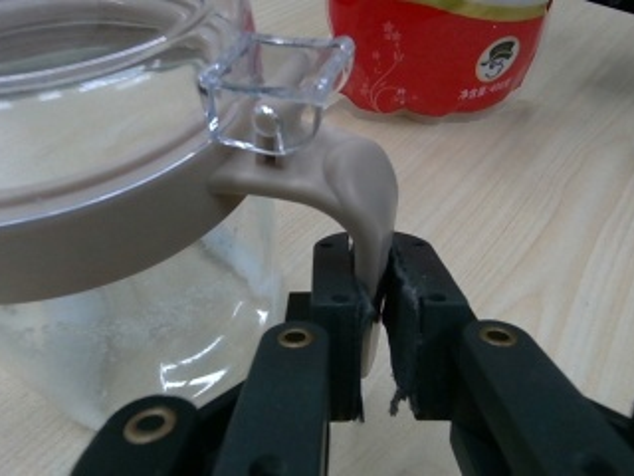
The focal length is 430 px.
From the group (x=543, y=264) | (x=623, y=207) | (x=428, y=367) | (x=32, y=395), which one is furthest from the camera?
(x=623, y=207)

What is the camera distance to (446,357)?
0.246 feet

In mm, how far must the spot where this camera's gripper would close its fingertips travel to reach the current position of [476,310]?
64

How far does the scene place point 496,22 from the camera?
0.185 meters

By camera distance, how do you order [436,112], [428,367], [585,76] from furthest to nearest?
1. [585,76]
2. [436,112]
3. [428,367]

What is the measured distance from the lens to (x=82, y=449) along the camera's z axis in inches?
4.79

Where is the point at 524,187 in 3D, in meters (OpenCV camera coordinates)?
(0.098, -0.024, 0.198)

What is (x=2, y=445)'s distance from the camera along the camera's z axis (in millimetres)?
127

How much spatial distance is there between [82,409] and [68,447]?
0.064 ft

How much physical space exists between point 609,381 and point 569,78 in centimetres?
20.2

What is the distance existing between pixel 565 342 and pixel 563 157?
0.354ft

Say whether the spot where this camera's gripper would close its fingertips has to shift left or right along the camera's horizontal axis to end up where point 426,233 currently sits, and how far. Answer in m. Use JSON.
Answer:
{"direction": "right", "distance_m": 0.032}

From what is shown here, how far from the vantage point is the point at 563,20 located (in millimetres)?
313

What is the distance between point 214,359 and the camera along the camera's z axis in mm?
135

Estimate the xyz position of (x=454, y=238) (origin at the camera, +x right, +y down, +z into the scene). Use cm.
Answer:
(5.8, 0.0, 17.8)

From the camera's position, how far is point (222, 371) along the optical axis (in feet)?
0.437

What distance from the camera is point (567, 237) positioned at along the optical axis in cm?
17.8

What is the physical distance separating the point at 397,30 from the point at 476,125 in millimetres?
73

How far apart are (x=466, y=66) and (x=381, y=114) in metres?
0.052

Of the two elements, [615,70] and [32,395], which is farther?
[615,70]

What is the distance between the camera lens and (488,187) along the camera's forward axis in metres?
0.198

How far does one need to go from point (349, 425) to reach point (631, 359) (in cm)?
10.0

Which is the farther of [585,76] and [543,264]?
[585,76]

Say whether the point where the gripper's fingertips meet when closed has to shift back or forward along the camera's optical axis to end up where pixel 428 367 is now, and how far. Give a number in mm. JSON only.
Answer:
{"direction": "back", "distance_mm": 37}

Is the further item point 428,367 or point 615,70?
point 615,70

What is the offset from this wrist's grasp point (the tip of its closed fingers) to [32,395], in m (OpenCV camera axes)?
(-0.103, 0.041, 0.023)

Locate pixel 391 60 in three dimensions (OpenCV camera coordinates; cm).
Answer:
(3.5, -8.3, 20.0)
